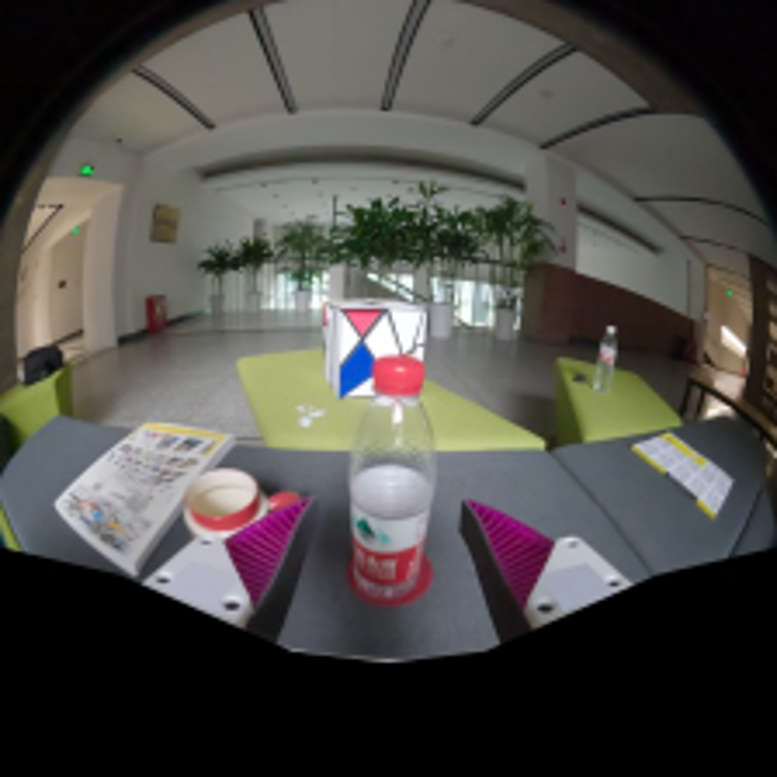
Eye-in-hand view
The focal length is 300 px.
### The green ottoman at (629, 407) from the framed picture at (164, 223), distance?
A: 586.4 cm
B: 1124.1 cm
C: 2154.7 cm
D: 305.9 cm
A

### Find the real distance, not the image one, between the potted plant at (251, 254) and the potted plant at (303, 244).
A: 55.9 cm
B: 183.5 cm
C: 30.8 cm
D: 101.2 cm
D

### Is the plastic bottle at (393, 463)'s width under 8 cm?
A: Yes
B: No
A

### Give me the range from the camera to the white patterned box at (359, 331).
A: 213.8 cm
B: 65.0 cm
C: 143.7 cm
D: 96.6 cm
B

